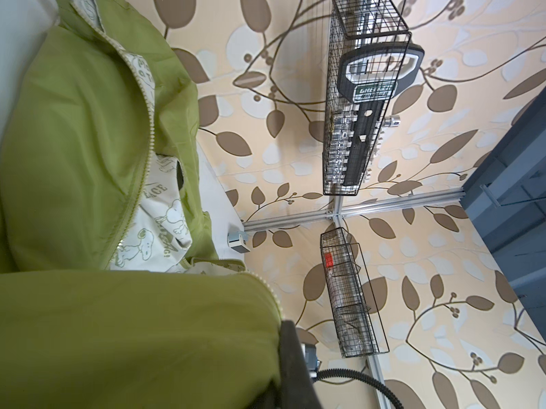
Input: What distance separates the surface at 78,194 from the camera? Answer in centimeters. Answer in JSON.
Output: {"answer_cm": 21.6}
Input: Would you say the surface at 317,307 lies more than 40 centimetres from where the camera is? Answer in JSON.
Output: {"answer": true}
Input: I want to know how far the surface at 90,32 is from the camera. Answer in centimeters. Answer in JSON.
Output: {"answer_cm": 23.1}
Input: Pick the nearer of the surface at 44,266 and the surface at 299,94. Answer in JSON.
Output: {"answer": "surface at 44,266"}
Input: Distance from camera: which is greater, the surface at 333,380 or the surface at 238,83? Answer in JSON.
Output: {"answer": "surface at 333,380"}
Input: Please determine how far apart the surface at 317,307 and the surface at 78,194 are. Answer in centimeters. Answer in JSON.
Output: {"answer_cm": 80.4}
